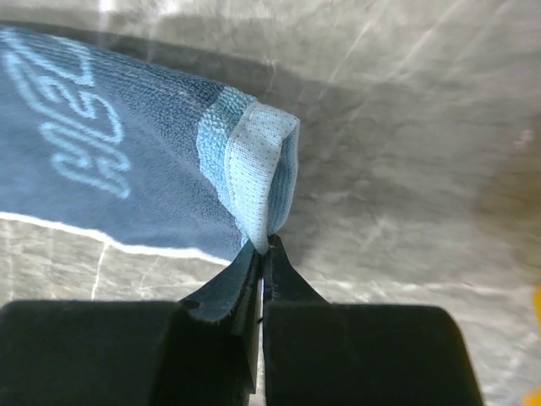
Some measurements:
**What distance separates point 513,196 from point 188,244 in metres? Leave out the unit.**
0.167

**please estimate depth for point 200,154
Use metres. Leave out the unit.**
0.136

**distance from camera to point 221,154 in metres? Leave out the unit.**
0.124

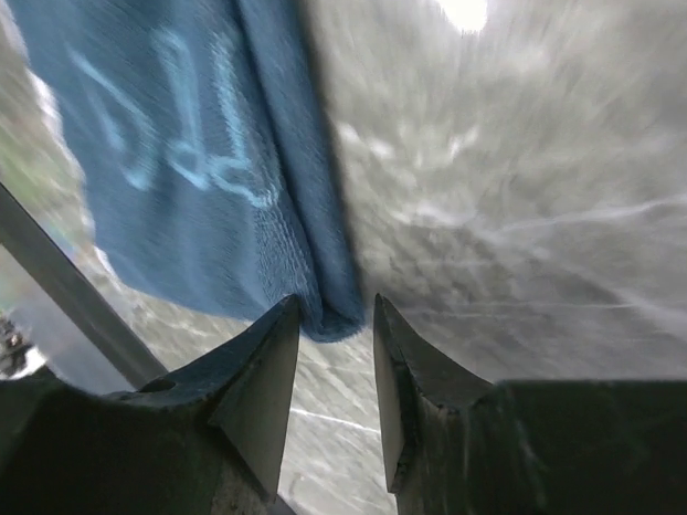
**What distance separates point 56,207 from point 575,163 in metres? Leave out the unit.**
0.324

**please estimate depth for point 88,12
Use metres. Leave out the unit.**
0.140

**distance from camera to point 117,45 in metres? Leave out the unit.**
0.141

